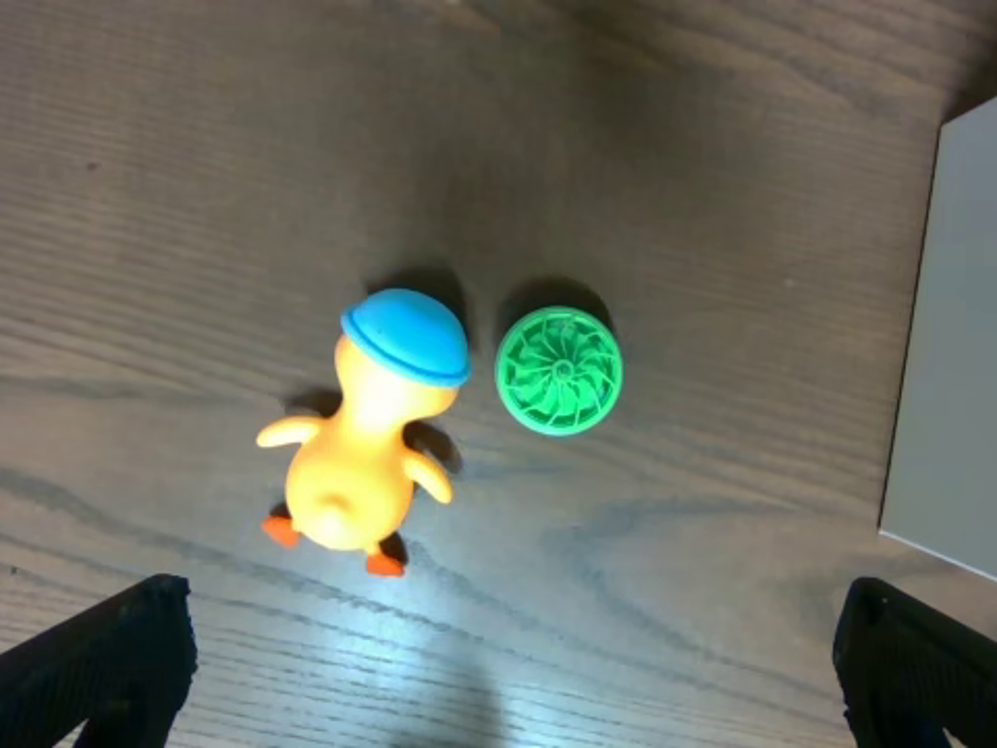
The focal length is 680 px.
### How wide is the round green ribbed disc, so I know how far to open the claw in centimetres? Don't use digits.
five centimetres

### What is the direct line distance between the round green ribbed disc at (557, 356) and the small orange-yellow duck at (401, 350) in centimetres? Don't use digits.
six centimetres

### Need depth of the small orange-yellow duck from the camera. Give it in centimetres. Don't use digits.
twenty-five centimetres

